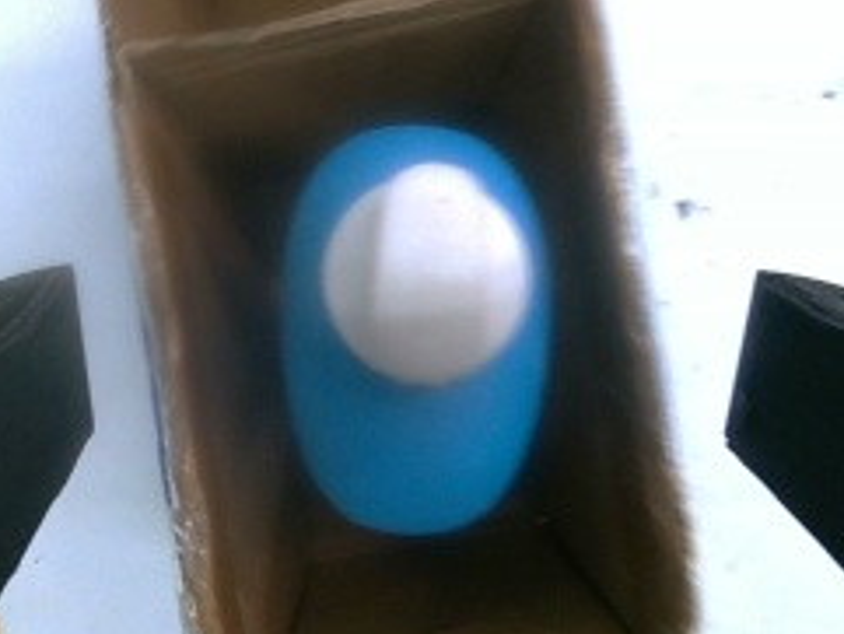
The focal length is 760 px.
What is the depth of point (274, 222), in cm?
28.4
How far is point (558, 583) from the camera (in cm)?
21.3
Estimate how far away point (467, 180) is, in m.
0.119
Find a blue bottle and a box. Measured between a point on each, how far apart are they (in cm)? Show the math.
Blue bottle: at (418, 267), depth ≈ 11.8 cm
Box: at (439, 5), depth ≈ 15.7 cm
Gap in the image plane ≈ 5.5 cm
Depth gap = 15.7 - 11.8 = 3.9 cm
Total distance = √(gap in the image plane² + depth gap²) = √(5.5² + 3.9²) = 6.7 cm
